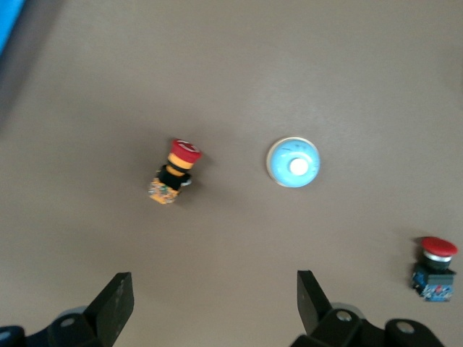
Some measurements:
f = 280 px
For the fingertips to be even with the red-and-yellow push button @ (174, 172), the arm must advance 17.7 cm.
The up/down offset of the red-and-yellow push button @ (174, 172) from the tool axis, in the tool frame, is 4.2 cm up.
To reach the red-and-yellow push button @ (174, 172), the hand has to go left.
